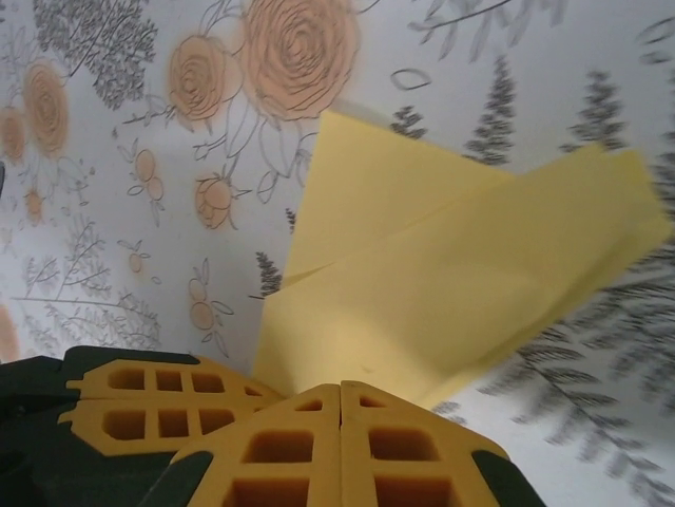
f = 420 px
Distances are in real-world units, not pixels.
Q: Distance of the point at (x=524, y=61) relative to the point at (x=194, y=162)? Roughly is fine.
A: 106mm.
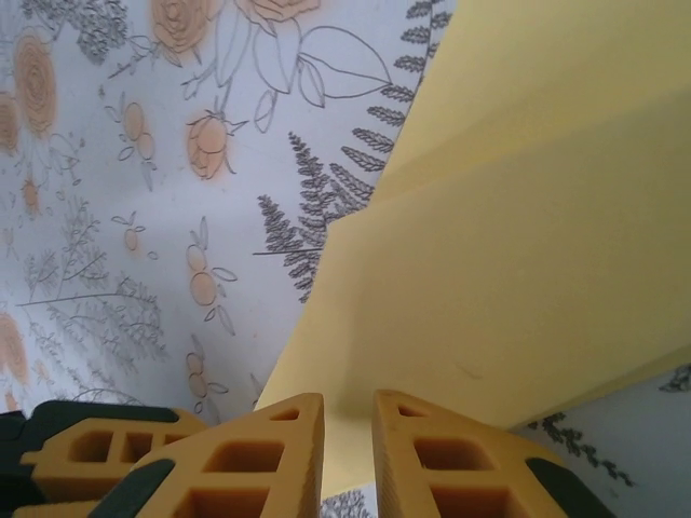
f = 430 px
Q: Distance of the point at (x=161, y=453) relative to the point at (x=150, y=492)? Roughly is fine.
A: 10mm.
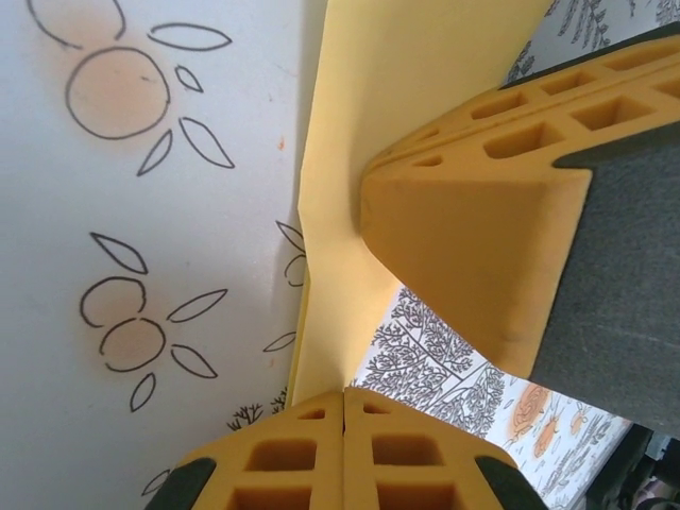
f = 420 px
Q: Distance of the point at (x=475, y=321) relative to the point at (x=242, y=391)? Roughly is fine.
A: 46mm.
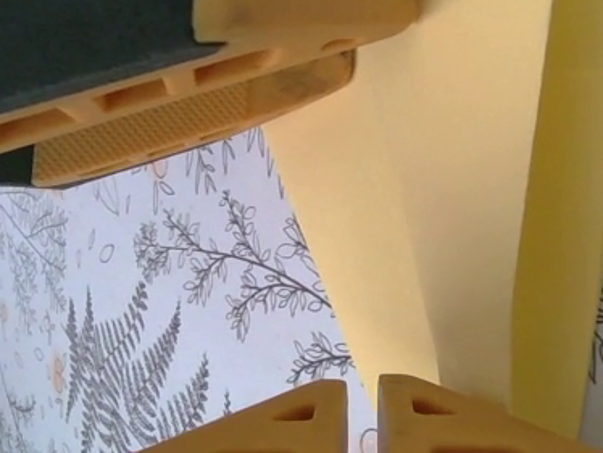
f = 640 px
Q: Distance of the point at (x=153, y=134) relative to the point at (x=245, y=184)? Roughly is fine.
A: 37mm.
